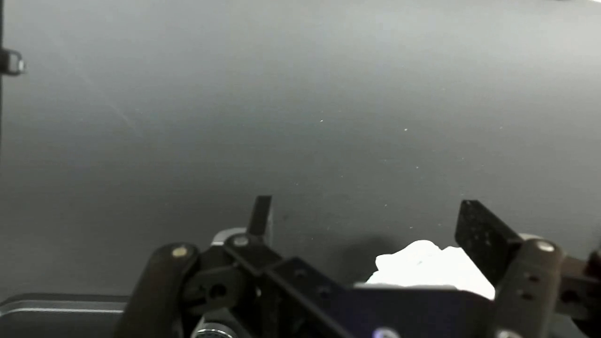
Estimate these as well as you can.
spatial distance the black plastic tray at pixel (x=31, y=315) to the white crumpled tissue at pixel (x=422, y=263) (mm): 534
